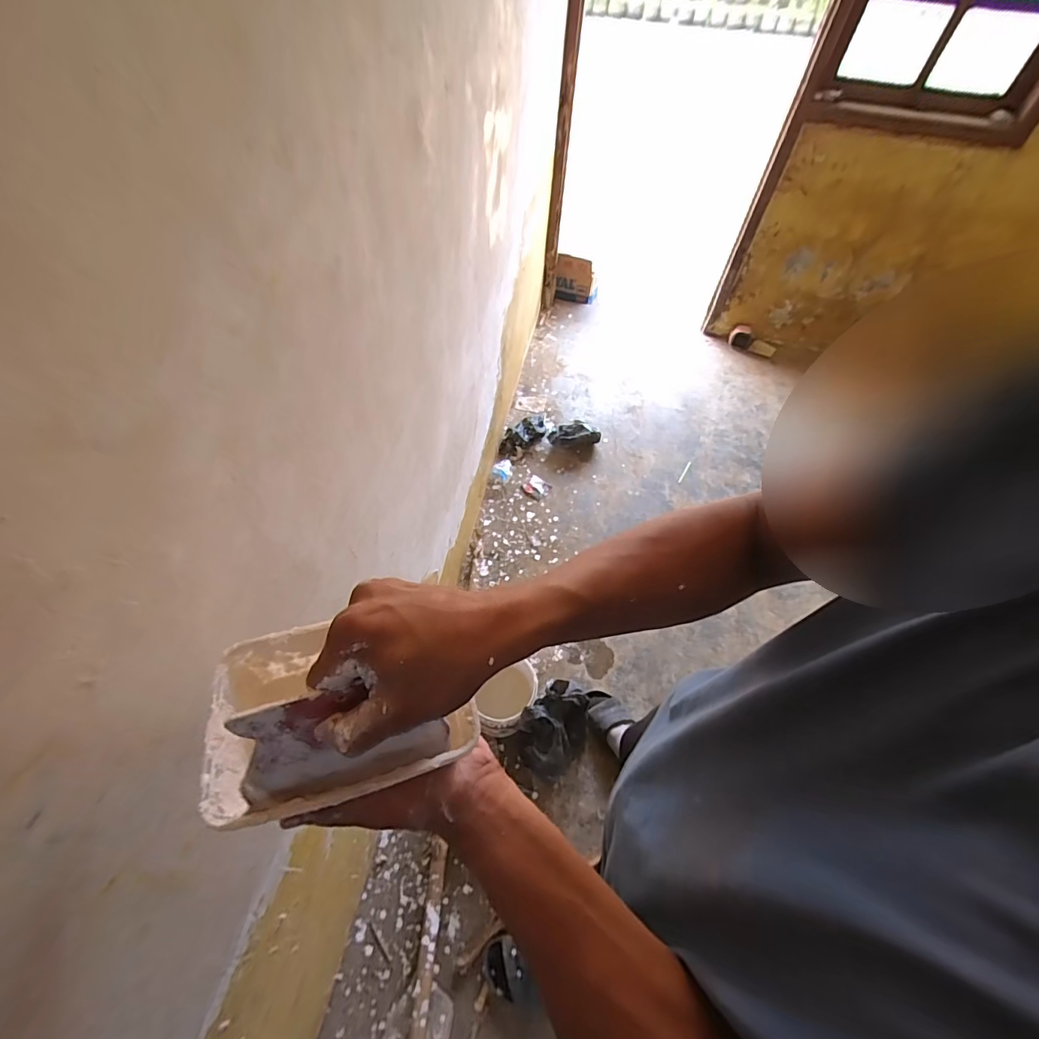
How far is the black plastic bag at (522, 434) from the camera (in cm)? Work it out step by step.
Edges: (497, 452), (545, 422)
True size ~ 22.1 cm
Size in pixels = sqrt((545 - 497)**2 + (452 - 422)**2) = 57 px
Focal length ~ 470 px
Distance from the camera = focal length * true size / size in pixels = 470 * 22.1 / 57 = 182.2 cm
